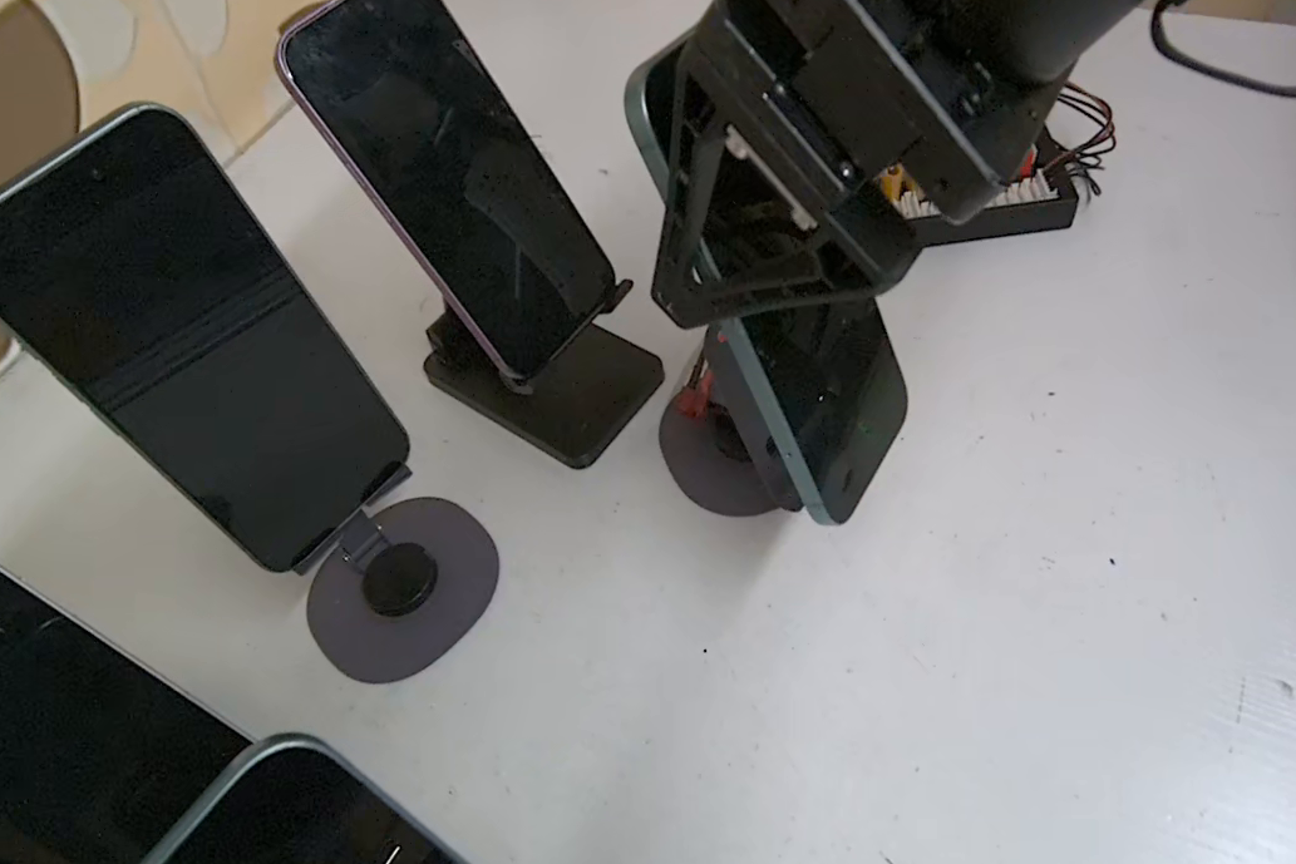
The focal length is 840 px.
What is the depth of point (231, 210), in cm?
25.9
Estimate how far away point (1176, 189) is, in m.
0.451
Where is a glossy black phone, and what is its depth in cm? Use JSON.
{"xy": [383, 72], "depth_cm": 31.9}
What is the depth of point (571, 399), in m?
0.414
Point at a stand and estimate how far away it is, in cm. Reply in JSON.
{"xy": [399, 600], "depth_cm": 36.3}
